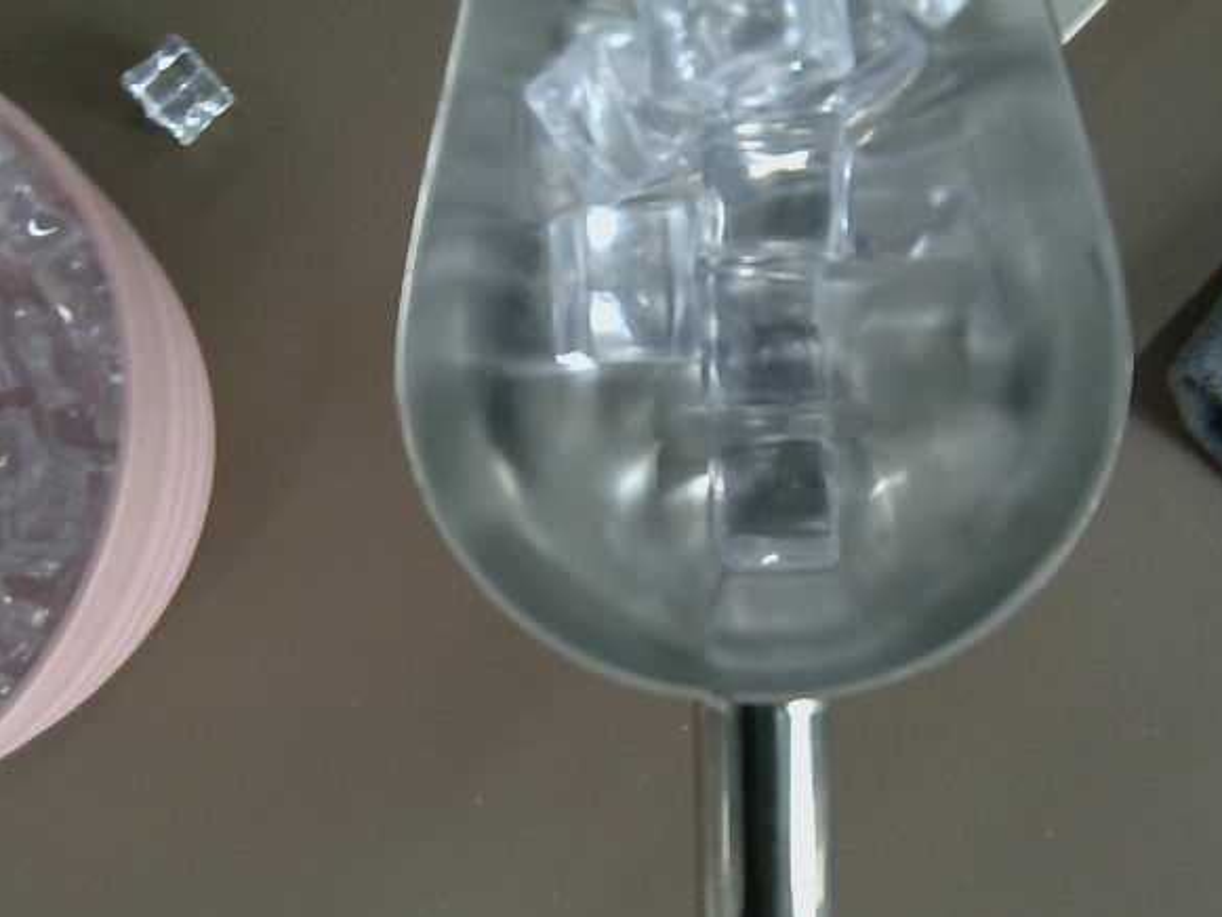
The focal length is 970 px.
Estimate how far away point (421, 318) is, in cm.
13.7
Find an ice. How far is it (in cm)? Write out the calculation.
Position in the image: (177, 89)
Endpoints: (148, 59), (208, 123)
Apparent size = √((208 - 148)² + (123 - 59)²) = 88 px
Actual size ≈ 3.0 cm
Depth = focal length · actual size / apparent size = 970 · 3.0 / 88 = 33.1 cm
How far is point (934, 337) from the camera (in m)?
0.143
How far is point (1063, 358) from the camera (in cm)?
22.0
